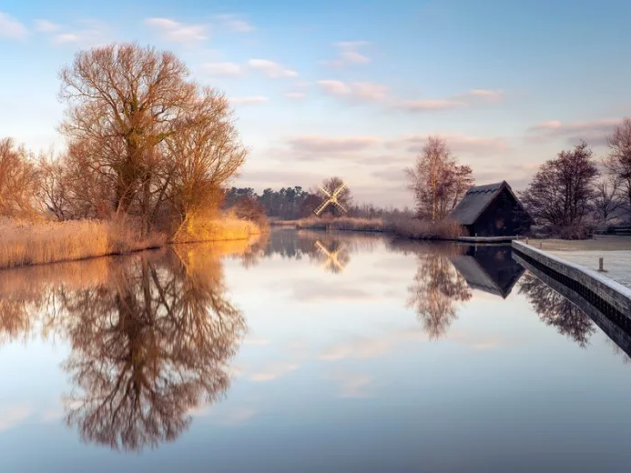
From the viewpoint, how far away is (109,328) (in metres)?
8.30

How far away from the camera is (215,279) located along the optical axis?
1457cm

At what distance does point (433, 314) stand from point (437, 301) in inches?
54.9

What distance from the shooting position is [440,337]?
7.85 metres

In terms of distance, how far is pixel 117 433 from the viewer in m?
4.44

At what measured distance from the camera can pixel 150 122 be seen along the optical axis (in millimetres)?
25932

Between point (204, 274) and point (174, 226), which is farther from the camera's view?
point (174, 226)

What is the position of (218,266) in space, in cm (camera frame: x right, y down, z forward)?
(-299, 94, 1803)

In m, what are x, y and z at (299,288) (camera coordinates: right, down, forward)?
(-0.37, 1.19, 13.37)

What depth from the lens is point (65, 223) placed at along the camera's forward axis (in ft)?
67.9

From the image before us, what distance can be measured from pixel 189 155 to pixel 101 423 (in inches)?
987

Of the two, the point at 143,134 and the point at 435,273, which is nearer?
the point at 435,273

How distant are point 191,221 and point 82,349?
24.4 metres

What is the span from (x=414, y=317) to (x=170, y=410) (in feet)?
17.2

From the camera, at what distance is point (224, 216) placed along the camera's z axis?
40870mm

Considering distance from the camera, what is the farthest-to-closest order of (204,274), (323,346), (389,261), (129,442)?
(389,261) → (204,274) → (323,346) → (129,442)

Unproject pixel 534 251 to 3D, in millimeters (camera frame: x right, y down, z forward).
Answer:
(7449, 512, 20053)

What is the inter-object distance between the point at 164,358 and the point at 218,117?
24266 mm

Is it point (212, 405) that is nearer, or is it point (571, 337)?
point (212, 405)

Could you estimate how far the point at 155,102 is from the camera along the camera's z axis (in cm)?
2632

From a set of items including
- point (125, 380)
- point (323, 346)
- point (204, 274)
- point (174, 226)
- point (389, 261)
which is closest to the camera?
point (125, 380)

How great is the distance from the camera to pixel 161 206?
29.5 m

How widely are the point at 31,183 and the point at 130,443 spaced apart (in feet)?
88.9
